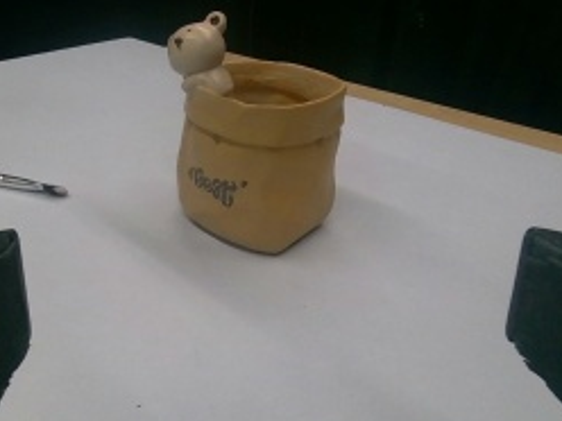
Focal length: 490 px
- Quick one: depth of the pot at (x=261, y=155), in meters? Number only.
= 0.218
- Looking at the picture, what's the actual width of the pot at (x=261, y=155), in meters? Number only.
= 0.076
